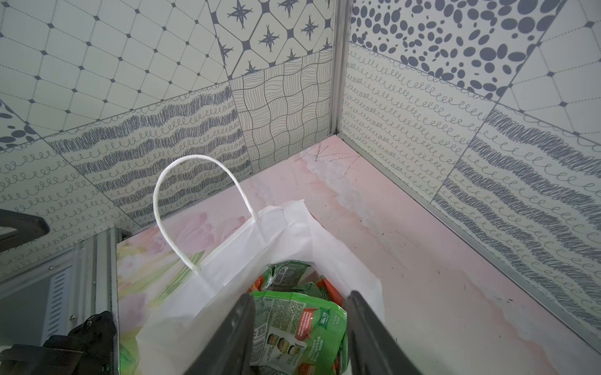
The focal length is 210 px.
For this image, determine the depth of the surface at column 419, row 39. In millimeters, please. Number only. 429
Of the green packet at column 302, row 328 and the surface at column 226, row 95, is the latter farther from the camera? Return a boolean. True
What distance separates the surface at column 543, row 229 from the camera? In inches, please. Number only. 14.9
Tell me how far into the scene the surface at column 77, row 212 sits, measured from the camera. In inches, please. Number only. 19.2
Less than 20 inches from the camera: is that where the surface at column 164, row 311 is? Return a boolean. True
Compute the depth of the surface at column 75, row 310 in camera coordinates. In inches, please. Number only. 17.0
